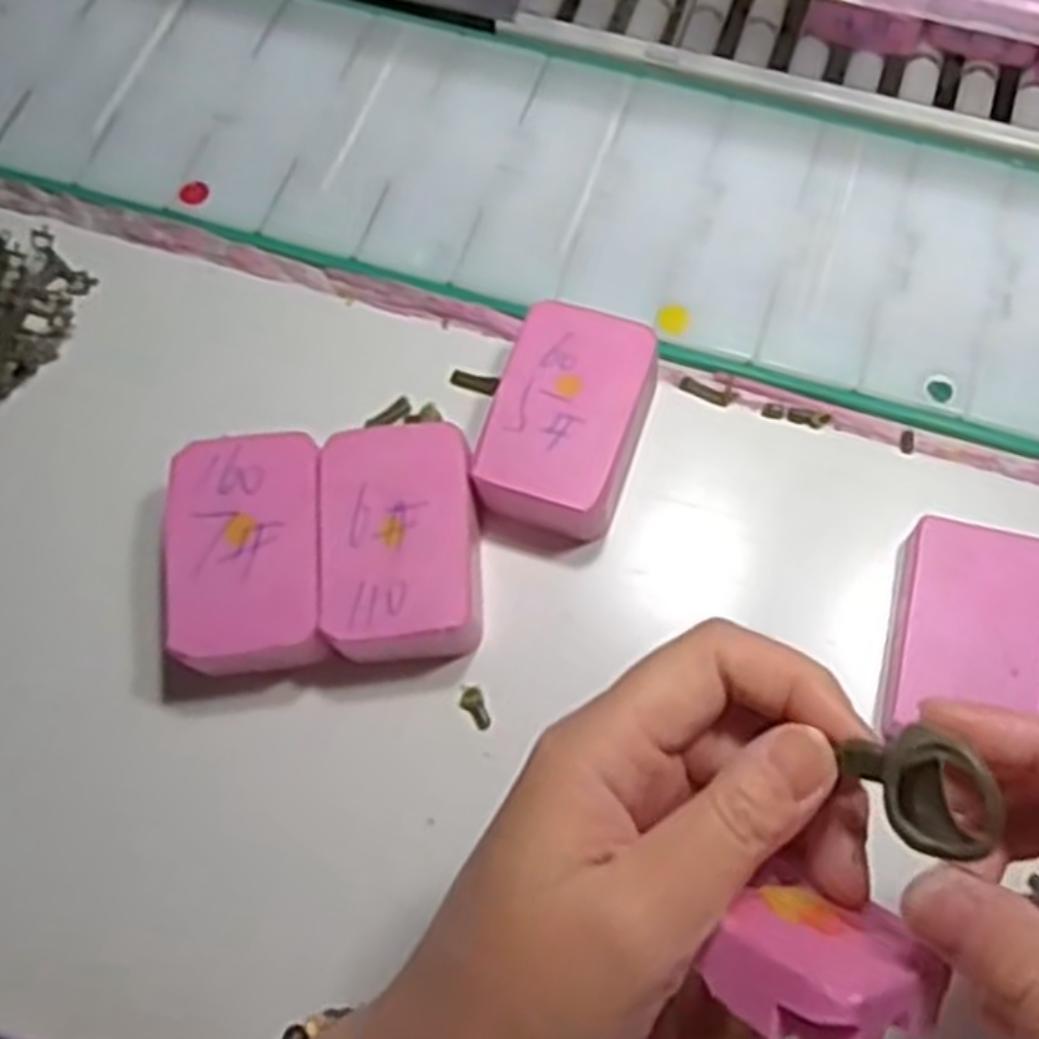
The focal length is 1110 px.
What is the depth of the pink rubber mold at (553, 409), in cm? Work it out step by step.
Opposite edges: (599, 313), (526, 530)
True span ≈ 7.8 cm
Span in pixels = √((599 - 526)² + (530 - 313)²) = 229 px
Distance = focal length × true span / span in pixels = 1110 × 7.8 / 229 = 37.8 cm
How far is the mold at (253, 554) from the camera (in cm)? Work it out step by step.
Opposite edges: (239, 435), (245, 677)
True span ≈ 7.8 cm
Span in pixels = √((245 - 239)² + (677 - 435)²) = 242 px
Distance = focal length × true span / span in pixels = 1110 × 7.8 / 242 = 35.8 cm
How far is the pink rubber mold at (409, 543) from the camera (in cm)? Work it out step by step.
Opposite edges: (399, 424), (399, 663)
True span ≈ 7.7 cm
Span in pixels = 663 - 424 = 239 px
Distance = focal length × true span / span in pixels = 1110 × 7.7 / 239 = 35.8 cm
